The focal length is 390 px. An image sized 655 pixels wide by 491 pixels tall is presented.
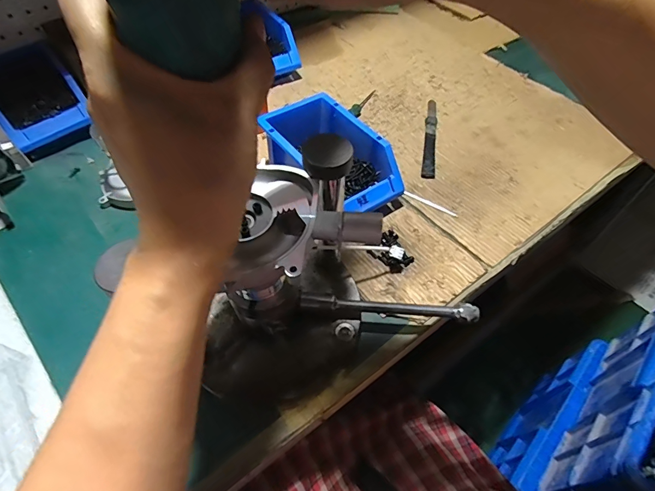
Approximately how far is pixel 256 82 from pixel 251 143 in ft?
0.094

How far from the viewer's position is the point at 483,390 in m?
1.067

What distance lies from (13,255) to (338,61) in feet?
1.951

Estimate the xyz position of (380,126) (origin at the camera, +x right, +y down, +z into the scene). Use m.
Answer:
(0.085, -0.190, 0.626)

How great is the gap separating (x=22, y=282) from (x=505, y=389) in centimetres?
109.0

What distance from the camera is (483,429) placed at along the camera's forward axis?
39.19 inches

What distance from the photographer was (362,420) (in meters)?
0.500

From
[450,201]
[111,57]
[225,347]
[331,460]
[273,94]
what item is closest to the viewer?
[111,57]

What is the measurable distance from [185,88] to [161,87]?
0.034 feet

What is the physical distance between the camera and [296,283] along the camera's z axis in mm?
431

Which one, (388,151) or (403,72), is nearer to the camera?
(388,151)

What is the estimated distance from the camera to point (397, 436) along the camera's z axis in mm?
517

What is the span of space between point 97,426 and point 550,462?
0.804 metres

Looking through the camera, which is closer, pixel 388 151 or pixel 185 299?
pixel 185 299

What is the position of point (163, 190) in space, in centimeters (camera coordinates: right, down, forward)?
(-7.3, -2.4, 17.3)

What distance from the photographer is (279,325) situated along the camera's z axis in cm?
38.0

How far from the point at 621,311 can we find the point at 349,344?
119.9cm

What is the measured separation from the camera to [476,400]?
104.9 cm

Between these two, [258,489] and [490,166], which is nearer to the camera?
[258,489]

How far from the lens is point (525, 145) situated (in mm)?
604

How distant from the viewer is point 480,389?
3.513 feet

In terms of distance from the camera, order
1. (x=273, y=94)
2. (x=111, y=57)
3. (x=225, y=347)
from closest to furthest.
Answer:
(x=111, y=57), (x=225, y=347), (x=273, y=94)

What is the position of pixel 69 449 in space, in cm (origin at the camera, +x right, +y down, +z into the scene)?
(-10.5, 8.2, 15.8)
